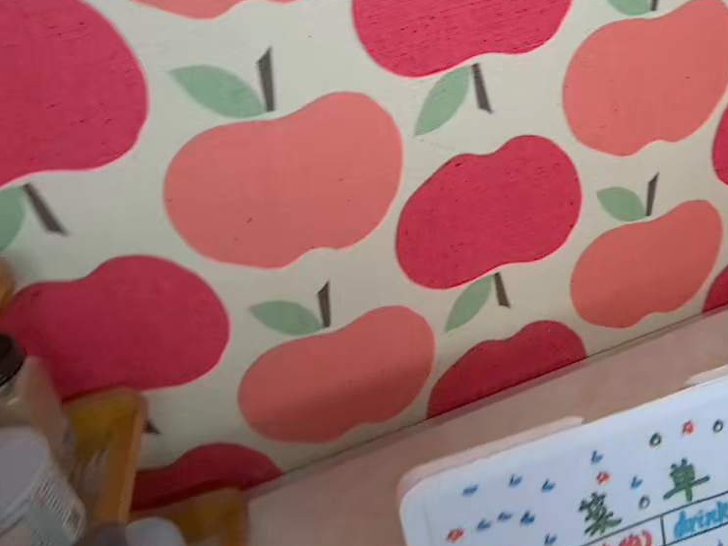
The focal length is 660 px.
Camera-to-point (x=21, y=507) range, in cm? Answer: roughly 42.9 cm
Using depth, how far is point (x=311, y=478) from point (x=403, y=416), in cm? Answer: roughly 10.3 cm
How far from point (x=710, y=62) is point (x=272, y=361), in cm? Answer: roughly 47.6 cm
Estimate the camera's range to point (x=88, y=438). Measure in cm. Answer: roughly 53.3 cm
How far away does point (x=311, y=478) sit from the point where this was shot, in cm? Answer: roughly 66.3 cm
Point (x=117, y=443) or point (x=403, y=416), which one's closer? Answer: point (x=117, y=443)
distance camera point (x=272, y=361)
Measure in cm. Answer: roughly 62.2 cm
